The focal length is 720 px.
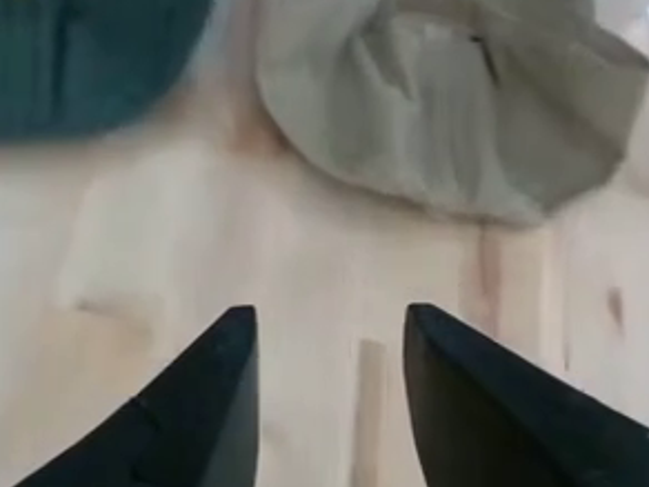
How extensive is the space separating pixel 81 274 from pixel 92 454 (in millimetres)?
249

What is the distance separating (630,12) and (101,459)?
0.493 meters

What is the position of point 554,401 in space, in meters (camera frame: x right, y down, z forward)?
(0.024, 0.016, 0.077)

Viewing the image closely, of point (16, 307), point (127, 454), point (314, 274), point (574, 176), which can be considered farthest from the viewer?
point (574, 176)

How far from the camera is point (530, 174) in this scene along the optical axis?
0.367 metres

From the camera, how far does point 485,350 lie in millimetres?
91

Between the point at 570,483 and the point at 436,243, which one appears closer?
the point at 570,483

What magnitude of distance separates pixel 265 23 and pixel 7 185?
13.5 cm

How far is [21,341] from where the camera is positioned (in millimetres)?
278

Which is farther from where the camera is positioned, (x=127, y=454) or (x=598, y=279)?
(x=598, y=279)

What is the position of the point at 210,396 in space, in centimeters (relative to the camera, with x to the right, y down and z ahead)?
(-1.2, 1.6, 7.4)

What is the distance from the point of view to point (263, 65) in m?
0.331

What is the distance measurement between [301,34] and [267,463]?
192mm

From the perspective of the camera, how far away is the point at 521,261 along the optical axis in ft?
1.187

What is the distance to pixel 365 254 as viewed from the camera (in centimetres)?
33.9

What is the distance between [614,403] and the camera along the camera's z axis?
341 mm

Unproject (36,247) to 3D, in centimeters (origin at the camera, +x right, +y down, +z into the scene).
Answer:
(-12.1, 0.2, 29.6)

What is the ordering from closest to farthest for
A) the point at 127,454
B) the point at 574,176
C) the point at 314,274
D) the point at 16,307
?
1. the point at 127,454
2. the point at 16,307
3. the point at 314,274
4. the point at 574,176

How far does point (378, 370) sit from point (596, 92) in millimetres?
166

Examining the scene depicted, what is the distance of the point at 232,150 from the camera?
34.3 cm

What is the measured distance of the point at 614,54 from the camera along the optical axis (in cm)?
33.9

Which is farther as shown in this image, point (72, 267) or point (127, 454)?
point (72, 267)

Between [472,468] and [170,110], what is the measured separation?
0.291m
